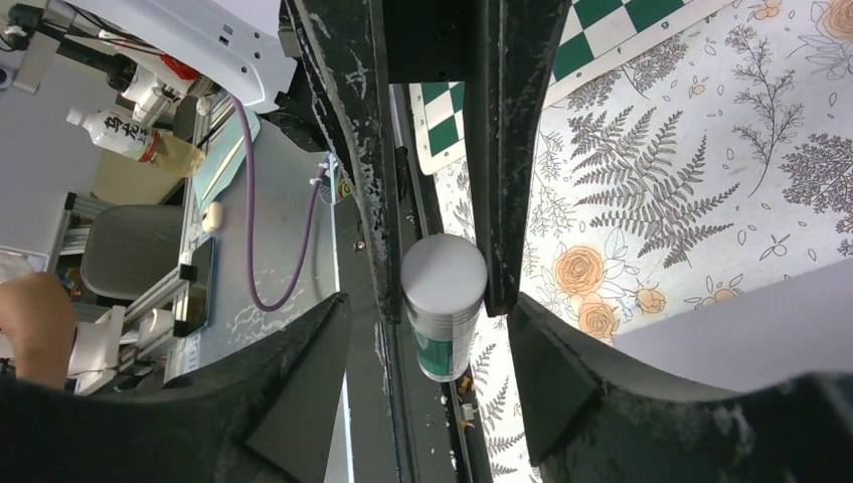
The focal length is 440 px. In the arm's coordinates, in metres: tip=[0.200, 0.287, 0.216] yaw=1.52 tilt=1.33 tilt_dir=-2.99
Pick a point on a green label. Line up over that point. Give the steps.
Green label: pixel (434, 349)
Spot straight below the gripper: (620, 360)
Error right in the picture ≈ 0.016 m, after correcting for the viewing angle (in raw pixels, the point is left of the landing spot)
Error up in the picture ≈ -0.020 m, after correcting for the viewing angle (in raw pixels, the point is above the landing spot)
Picture right, in the arm's axes = (cos(yaw), sin(yaw)) = (cos(1.52), sin(1.52)) = (0.051, 0.999)
Picture up, in the arm's axes = (-sin(yaw), cos(yaw)) = (-0.999, 0.051)
Move = error right × picture right + error up × picture up = 0.016 × (0.051, 0.999) + (-0.020) × (-0.999, 0.051) = (0.021, 0.015) m
New position = tip + move = (0.200, 0.287) + (0.021, 0.015) = (0.221, 0.302) m
Length of the move = √(0.021² + 0.015²) = 0.026 m
Lined up before the move (within 0.02 m)? 0.026 ≥ 0.02, so no
